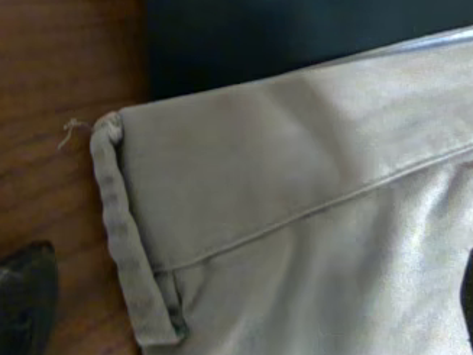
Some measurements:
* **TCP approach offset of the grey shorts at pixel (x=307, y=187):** 2.7 cm
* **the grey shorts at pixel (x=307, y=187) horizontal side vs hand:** right
